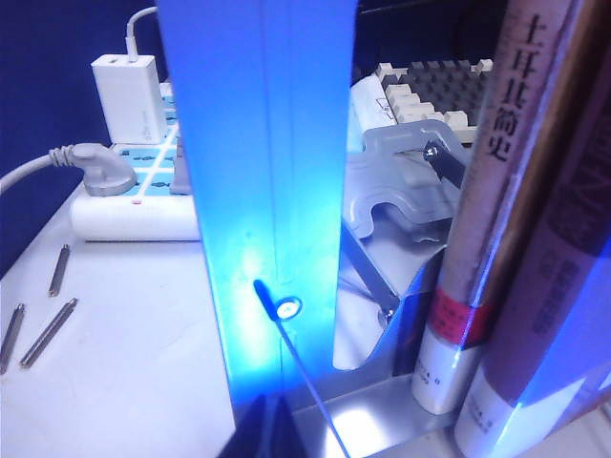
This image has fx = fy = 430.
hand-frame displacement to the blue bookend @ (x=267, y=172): left: 0.001 m / up: 0.043 m / forward: 0.027 m
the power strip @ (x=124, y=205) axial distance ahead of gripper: 0.211 m
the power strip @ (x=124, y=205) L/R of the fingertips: left
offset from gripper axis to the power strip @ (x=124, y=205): left: 0.126 m / down: 0.054 m
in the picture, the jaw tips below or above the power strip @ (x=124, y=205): below
